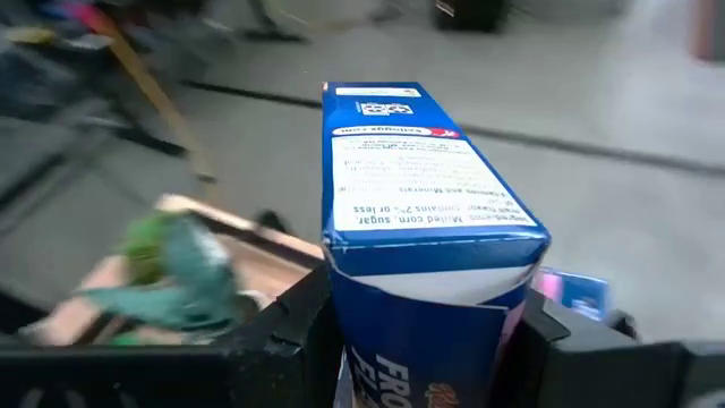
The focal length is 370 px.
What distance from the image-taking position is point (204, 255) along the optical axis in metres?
0.474

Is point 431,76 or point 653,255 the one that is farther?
point 431,76

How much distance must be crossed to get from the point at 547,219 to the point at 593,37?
1.448 metres

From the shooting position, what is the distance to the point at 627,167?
162.3cm

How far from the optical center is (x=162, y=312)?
43.5cm

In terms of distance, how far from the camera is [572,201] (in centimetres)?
157.3

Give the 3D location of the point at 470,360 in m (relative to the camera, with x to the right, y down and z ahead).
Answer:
(0.019, 0.029, 0.068)

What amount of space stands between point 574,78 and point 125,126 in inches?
113.27

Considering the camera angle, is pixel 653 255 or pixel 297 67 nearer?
pixel 653 255

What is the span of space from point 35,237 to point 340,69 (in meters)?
2.105

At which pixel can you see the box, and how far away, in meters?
(425, 215), 0.063 meters

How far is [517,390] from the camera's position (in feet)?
0.225

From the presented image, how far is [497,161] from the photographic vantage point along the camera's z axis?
1794 mm

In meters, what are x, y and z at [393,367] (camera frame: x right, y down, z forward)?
(0.005, 0.032, 0.071)

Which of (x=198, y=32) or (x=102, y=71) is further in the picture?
(x=198, y=32)

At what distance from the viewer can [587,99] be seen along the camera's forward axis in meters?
1.935

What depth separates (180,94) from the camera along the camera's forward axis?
9.184 feet

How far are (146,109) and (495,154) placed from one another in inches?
97.64
